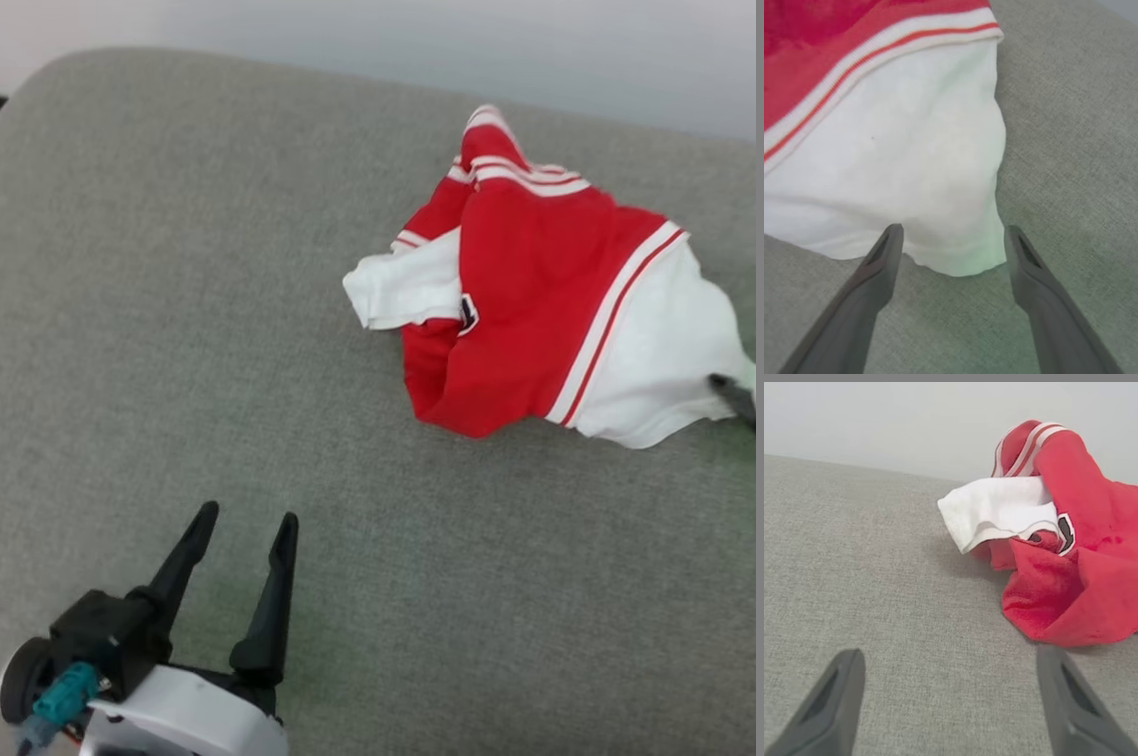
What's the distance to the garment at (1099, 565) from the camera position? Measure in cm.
22.6 cm
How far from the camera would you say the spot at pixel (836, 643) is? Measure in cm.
23.9 cm
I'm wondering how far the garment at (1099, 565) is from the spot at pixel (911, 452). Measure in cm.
44.8 cm
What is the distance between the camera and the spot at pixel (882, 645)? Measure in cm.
24.0 cm
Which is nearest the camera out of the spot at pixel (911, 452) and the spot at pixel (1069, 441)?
The spot at pixel (1069, 441)
